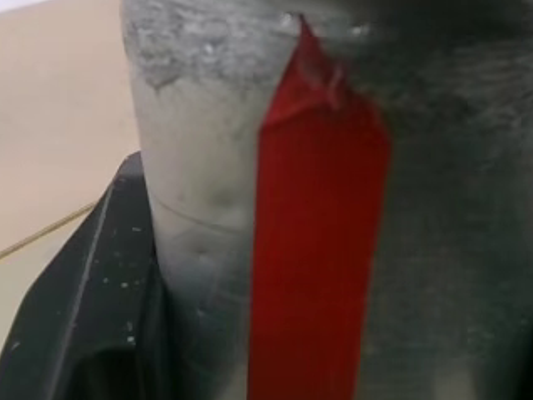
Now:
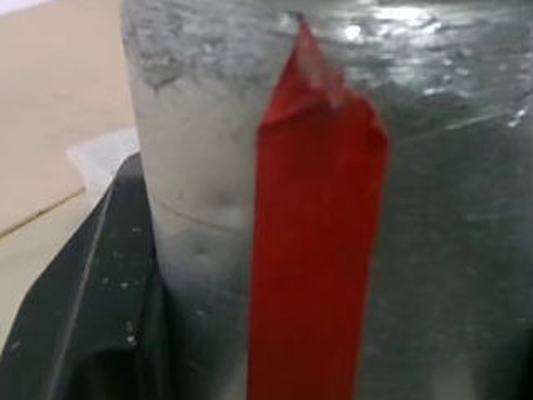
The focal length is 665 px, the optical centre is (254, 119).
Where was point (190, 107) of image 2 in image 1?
moved
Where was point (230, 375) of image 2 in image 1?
on the gripper
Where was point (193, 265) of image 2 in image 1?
on the gripper
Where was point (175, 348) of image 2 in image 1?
on the gripper
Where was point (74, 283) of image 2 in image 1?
on the gripper
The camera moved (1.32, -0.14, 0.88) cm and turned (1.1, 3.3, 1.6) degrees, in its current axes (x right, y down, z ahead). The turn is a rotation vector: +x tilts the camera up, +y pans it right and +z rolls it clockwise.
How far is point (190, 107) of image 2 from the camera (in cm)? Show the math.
Match in image 1: it moved, so can't triangulate
Depth ≈ 5.8 cm
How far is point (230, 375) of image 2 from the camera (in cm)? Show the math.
Match in image 1: it moves with the camera, so can't triangulate
Depth ≈ 6.4 cm
